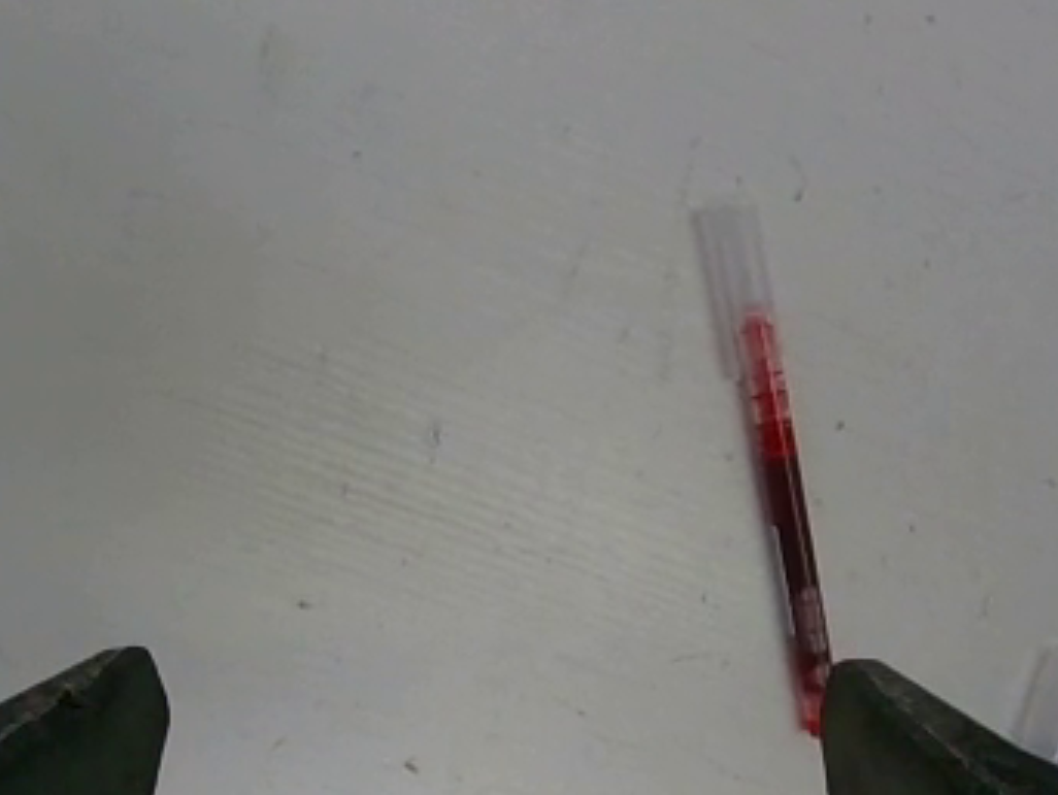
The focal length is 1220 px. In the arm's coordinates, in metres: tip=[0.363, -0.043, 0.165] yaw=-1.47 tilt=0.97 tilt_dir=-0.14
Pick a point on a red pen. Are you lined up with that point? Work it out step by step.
Red pen: at (728, 227)
Going straight down, the gripper lands at: (304, 641)
Error right in the image: about 0.106 m
Error up in the image: about 0.108 m
Image right, in the arm's axes = (cos(yaw), sin(yaw)) = (cos(-1.47), sin(-1.47)) = (0.101, -0.995)
Image up, in the arm's axes = (-sin(yaw), cos(yaw)) = (0.995, 0.101)
Move = error right * image right + error up * image up = 0.106 * (0.101, -0.995) + 0.108 * (0.995, 0.101) = (0.118, -0.095) m
Target = tip + move = (0.363, -0.043) + (0.118, -0.095) = (0.481, -0.138) m
Length of the move = sqrt(0.118^2 + (-0.095)^2) = 0.151 m
Lined up (within 0.02 m)? 0.151 >= 0.02, so no
